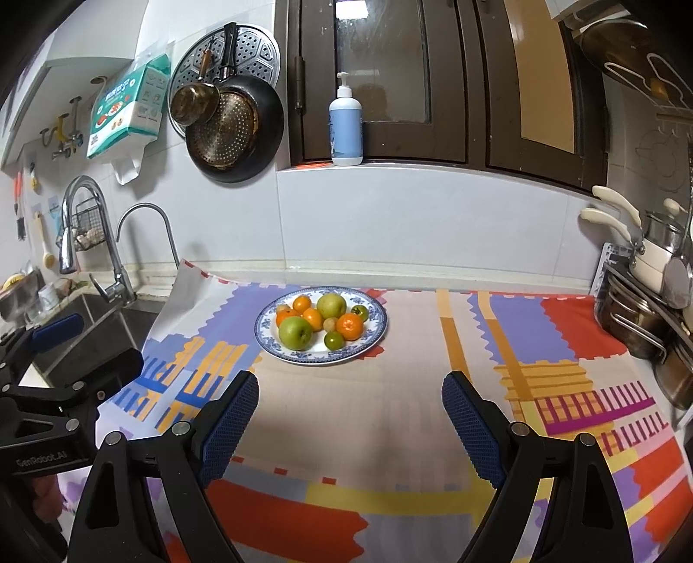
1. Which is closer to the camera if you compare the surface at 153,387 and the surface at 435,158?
For the surface at 153,387 versus the surface at 435,158, closer to the camera is the surface at 153,387.
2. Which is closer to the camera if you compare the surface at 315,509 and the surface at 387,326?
For the surface at 315,509 versus the surface at 387,326, closer to the camera is the surface at 315,509.
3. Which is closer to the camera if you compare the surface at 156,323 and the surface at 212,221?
For the surface at 156,323 versus the surface at 212,221, closer to the camera is the surface at 156,323.
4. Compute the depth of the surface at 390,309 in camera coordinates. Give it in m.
The surface at 390,309 has a depth from the camera of 0.476 m.
